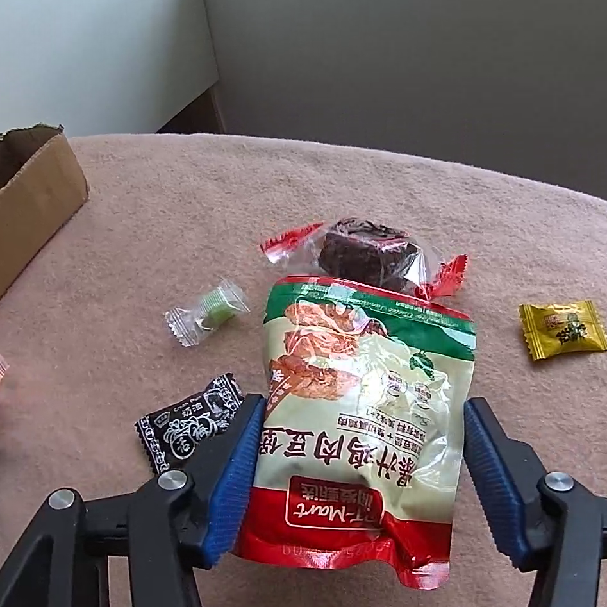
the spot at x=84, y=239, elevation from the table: 0.0 cm
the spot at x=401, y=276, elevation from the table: 2.5 cm
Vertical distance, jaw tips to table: 2.6 cm
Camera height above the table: 15.2 cm
